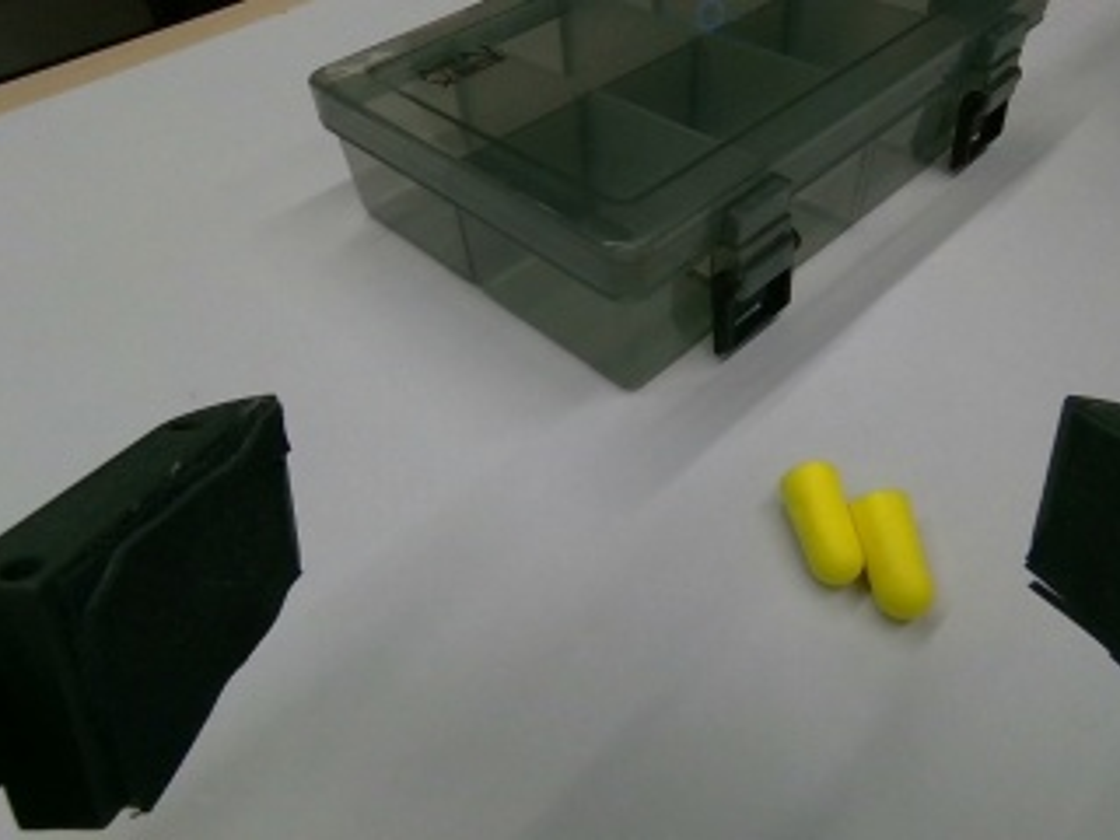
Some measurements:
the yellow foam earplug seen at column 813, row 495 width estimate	1cm
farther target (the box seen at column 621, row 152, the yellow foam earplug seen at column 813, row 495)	The box
